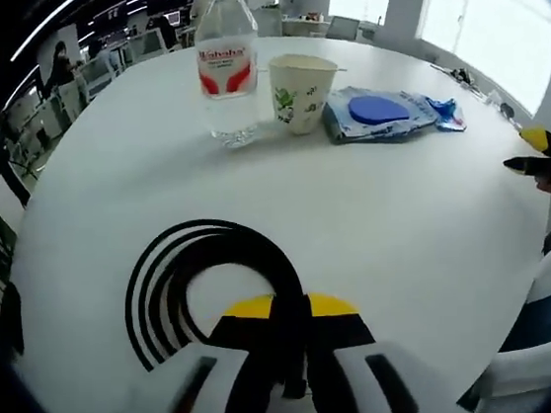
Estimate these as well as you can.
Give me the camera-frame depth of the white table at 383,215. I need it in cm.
The white table at 383,215 lies at roughly 16.2 cm from the camera.
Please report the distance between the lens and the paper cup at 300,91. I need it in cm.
From the lens, the paper cup at 300,91 is about 17.8 cm away.
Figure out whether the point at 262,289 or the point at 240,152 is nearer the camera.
Of the two, the point at 240,152 and the point at 262,289, the one nearest the camera is the point at 262,289.
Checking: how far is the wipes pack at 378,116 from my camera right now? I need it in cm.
From the viewpoint of this photo, the wipes pack at 378,116 is 23.7 cm away.
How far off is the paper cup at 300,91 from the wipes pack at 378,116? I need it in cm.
The distance separating the wipes pack at 378,116 and the paper cup at 300,91 is roughly 13.0 cm.
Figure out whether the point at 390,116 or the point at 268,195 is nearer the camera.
Between the point at 390,116 and the point at 268,195, the nearer to the camera turns out to be the point at 268,195.
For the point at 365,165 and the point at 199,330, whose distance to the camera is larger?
Comparing how far the point at 365,165 and the point at 199,330 are from the camera, the farther is the point at 365,165.
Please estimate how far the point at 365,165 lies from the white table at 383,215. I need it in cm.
The Euclidean distance from the point at 365,165 to the white table at 383,215 measures 6.3 cm.
